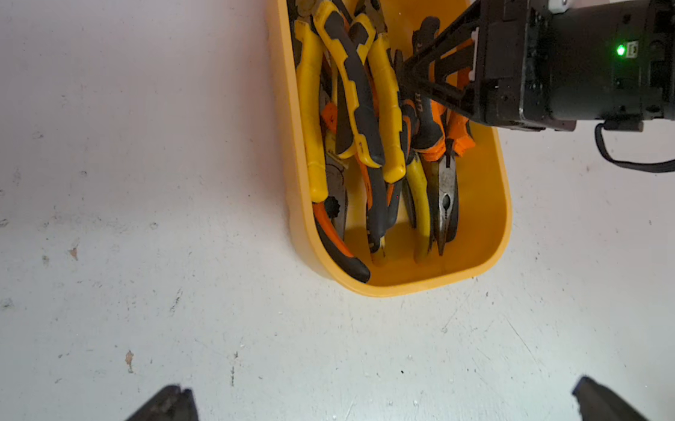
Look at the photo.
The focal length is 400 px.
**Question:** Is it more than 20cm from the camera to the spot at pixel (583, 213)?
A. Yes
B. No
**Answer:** A.

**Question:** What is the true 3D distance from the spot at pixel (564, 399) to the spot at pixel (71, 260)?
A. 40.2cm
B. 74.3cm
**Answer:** A.

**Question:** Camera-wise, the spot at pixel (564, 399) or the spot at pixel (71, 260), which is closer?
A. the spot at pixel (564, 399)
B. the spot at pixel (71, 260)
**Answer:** B.

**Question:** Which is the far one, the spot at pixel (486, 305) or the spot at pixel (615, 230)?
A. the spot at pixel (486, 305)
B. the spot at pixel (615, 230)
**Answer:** B.

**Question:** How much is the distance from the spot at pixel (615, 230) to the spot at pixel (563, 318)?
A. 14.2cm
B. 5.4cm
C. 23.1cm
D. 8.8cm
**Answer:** A.

